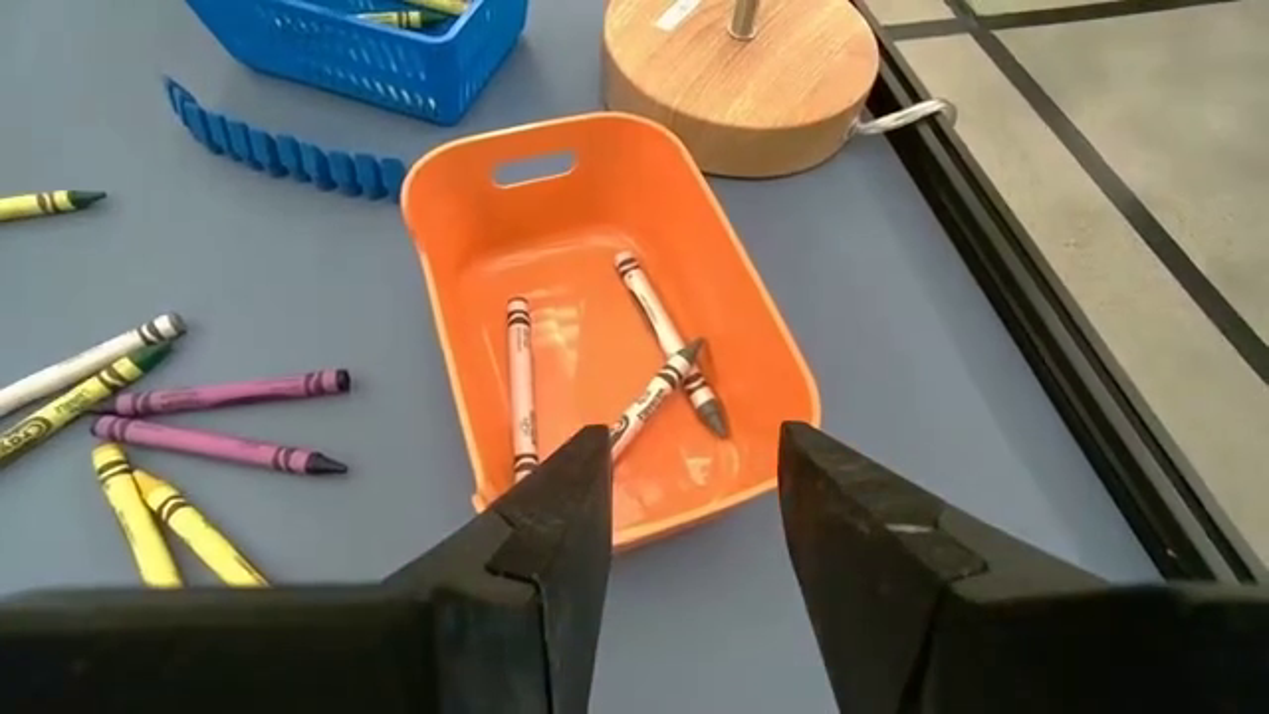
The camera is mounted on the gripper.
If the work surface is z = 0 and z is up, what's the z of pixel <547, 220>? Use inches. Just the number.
0.6
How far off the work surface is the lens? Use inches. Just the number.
8.9
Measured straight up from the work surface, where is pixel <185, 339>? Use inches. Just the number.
0.0
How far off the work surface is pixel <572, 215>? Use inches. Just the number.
0.6
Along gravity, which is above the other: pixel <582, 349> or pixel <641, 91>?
pixel <641, 91>
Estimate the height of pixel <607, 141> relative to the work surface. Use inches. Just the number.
2.0
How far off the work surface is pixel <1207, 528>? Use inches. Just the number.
0.6
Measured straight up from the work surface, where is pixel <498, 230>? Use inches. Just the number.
0.7
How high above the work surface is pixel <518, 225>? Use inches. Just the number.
0.7
